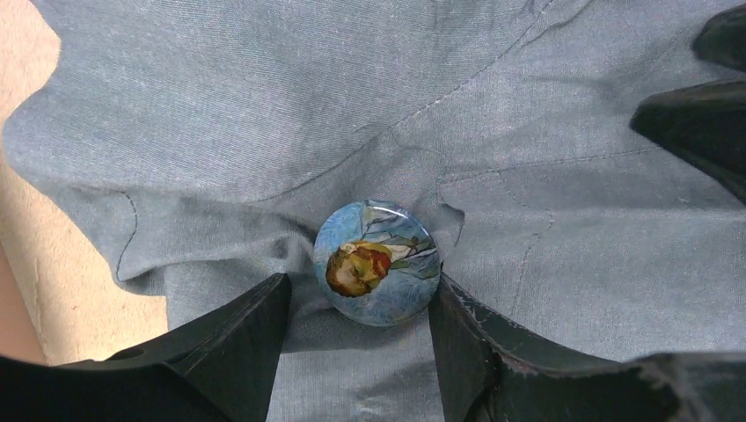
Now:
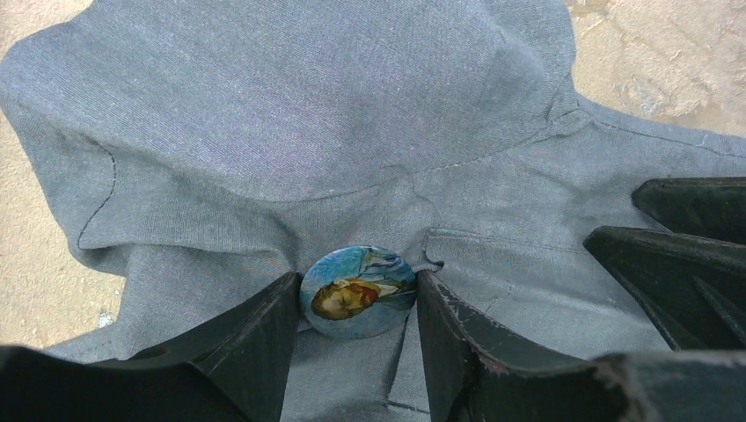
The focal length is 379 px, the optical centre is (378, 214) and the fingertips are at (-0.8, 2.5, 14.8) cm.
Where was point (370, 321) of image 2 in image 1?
[392, 296]
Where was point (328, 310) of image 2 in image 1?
[344, 284]
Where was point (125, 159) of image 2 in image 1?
[137, 194]
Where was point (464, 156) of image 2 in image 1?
[443, 89]
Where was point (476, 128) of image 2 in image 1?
[444, 54]
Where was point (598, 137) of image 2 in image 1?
[613, 9]
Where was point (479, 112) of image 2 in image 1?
[440, 35]
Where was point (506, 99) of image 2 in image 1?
[471, 8]
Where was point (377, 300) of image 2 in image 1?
[391, 266]
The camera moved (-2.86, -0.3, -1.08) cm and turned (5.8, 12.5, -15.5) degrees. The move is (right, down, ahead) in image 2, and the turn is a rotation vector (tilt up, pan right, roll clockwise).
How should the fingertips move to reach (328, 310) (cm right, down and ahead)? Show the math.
Same point in image 1: (344, 284)
Lens distortion: small
Corrected for the turn = (344, 284) rotated by (-5.8, -12.5, 15.5) degrees = (232, 305)
Shift in x = 232 - 328 = -96 px
Pixels from centre = 232 - 378 = -146 px
Depth = (focal length * move right - pixels from centre * move ahead) / shift = (379 * (-2.86) - (-146) * (-1.08)) / (-96) = (-1083.94 - 157.68) / (-96) = -1241.62 / (-96) = 12.9 cm
Right of the camera = (x - centre x) * depth / focal length = (328 - 378) * 12.9 / 379 = -1.7 cm
Down from the camera = (y - centre y) * depth / focal length = (310 - 214) * 12.9 / 379 = 3.3 cm
From the fingertips = (right, down, depth) - fingertips = (-1.7, 3.3, 12.9) - (-0.8, 2.5, 14.8) = (-0.9, 0.8, -1.9) cm
Would the fingertips close on that exact spot? yes
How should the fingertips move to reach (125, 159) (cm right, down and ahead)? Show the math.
Same point in image 1: (137, 194)
Lens distortion: small
Corrected for the turn = (137, 194) rotated by (-5.8, -12.5, 15.5) degrees = (17, 145)
Shift in x = 17 - 125 = -108 px
Pixels from centre = 17 - 378 = -361 px
Depth = (focal length * move right - pixels from centre * move ahead) / shift = (379 * (-2.86) - (-361) * (-1.08)) / (-108) = (-1083.94 - 389.88) / (-108) = -1473.82 / (-108) = 13.6 cm
Right of the camera = (x - centre x) * depth / focal length = (125 - 378) * 13.6 / 379 = -9.1 cm
Down from the camera = (y - centre y) * depth / focal length = (159 - 214) * 13.6 / 379 = -2.0 cm
From the fingertips = (right, down, depth) - fingertips = (-9.1, -2.0, 13.6) - (-0.8, 2.5, 14.8) = (-8.3, -4.5, -1.2) cm
Would the fingertips close on that exact spot? no
